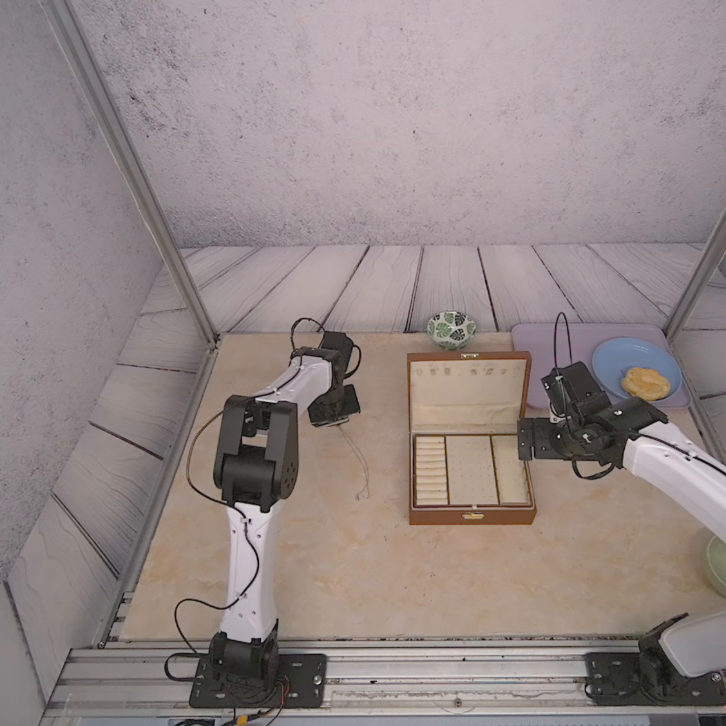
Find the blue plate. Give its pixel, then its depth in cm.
(611, 363), 113.1 cm
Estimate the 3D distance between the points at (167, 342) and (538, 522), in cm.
87.7
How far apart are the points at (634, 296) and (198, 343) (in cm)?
110.0
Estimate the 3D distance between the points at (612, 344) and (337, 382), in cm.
70.2
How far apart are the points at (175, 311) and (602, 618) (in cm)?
107.0
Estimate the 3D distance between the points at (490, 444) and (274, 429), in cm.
48.2
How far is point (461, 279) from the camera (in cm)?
114.4
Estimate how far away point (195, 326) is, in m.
1.210
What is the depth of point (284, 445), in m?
0.609
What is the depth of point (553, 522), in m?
0.914
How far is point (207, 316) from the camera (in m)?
1.223
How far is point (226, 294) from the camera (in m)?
1.176
